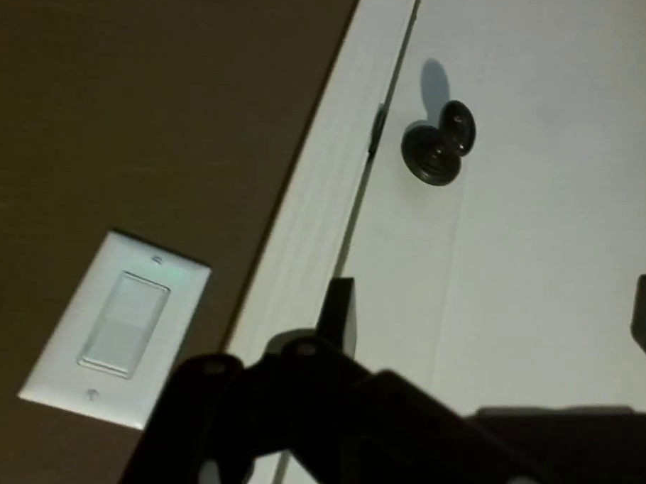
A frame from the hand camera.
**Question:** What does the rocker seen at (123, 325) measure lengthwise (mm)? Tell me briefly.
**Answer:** Somewhere around 64 mm.

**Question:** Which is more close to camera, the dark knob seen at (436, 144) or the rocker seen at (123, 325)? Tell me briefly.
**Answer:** Closer: the rocker

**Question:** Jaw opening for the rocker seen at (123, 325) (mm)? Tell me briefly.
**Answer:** 36 mm wide.

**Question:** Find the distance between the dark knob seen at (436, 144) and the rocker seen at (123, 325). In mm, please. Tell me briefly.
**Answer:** About 321 mm.

